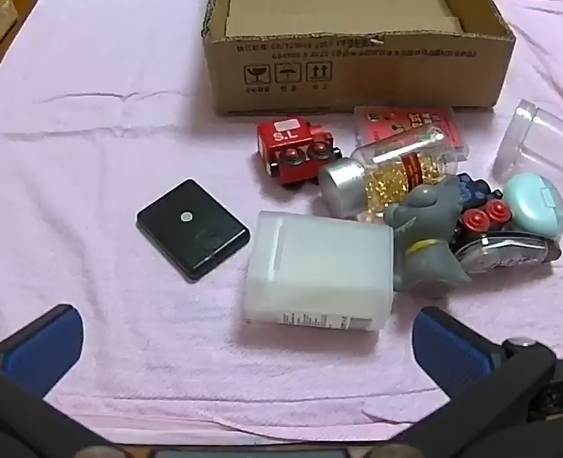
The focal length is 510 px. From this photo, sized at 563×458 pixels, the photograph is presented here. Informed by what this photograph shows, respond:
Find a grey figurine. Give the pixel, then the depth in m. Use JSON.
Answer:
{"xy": [428, 237], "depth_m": 0.296}

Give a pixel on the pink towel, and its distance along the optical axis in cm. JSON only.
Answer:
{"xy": [92, 141], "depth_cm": 39.3}

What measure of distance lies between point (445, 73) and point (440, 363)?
0.32m

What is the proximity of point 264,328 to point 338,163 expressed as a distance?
116 millimetres

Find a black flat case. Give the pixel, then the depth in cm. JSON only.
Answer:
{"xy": [190, 228], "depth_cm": 33.7}

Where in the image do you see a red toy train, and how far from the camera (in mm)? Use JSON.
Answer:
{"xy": [295, 148], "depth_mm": 358}

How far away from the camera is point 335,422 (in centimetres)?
26.9

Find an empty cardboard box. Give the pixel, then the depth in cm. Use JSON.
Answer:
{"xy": [355, 65], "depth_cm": 37.3}

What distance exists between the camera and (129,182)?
0.37 meters

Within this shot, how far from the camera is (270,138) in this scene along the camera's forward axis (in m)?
0.36

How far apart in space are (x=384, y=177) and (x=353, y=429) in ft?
0.52

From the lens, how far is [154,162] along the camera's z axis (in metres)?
0.38

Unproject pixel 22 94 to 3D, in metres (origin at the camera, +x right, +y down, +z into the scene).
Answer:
(-0.250, -0.127, 0.431)

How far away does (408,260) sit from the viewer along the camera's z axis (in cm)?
29.4

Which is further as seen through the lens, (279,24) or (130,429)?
(279,24)

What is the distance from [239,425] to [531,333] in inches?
7.55

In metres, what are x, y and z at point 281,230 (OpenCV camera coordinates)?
(0.000, 0.001, 0.296)

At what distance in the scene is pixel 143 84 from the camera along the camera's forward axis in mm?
435

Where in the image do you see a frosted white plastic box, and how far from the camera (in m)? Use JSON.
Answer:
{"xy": [317, 269], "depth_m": 0.283}

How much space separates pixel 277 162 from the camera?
0.35m

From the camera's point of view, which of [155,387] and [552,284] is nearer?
[155,387]

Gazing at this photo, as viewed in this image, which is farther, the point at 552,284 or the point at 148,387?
the point at 552,284

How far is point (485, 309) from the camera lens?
12.19 inches
